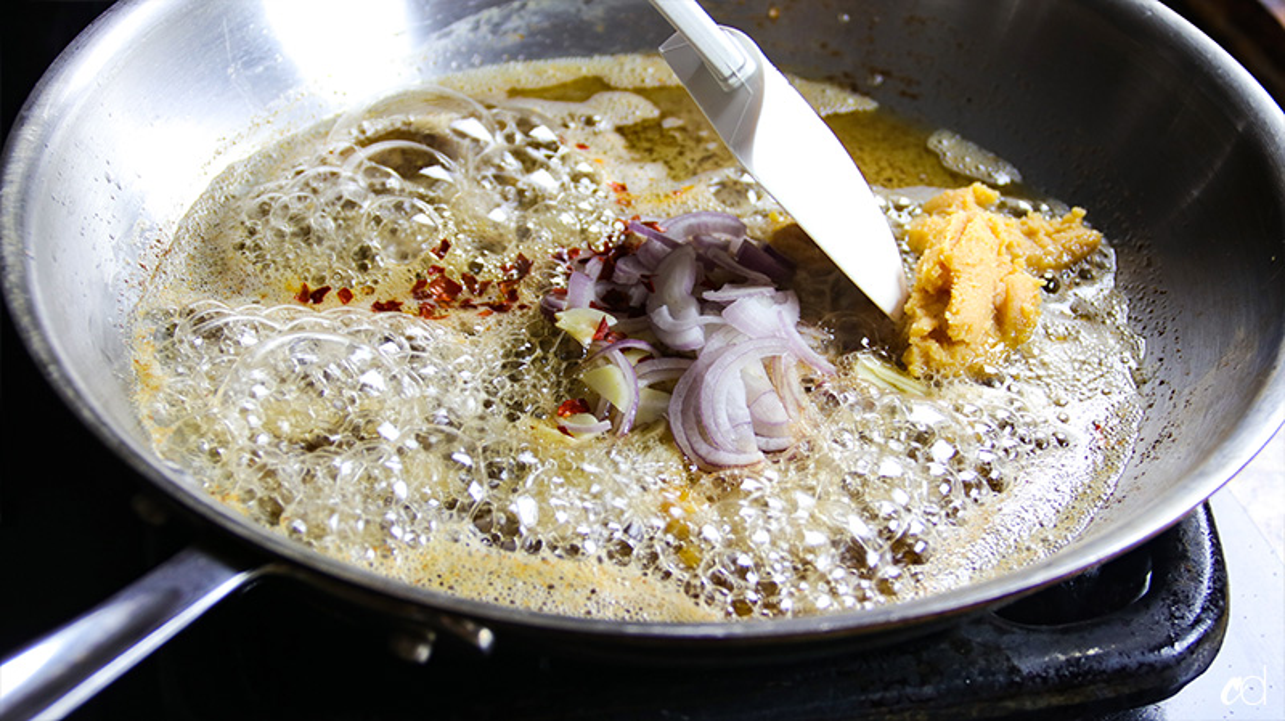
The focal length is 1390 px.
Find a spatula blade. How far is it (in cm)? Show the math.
Pixel: (799, 166)
Edge pixels: (680, 34), (905, 304)
Apparent span = sqrt((905 - 680)^2 + (304 - 34)^2) = 351 px
Actual span ≈ 8.0 cm
Distance from the camera = focal length * actual span / apparent span = 1390 * 8.0 / 351 = 31.7 cm
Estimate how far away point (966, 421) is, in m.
0.309
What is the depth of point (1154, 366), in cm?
32.6
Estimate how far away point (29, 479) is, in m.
0.319
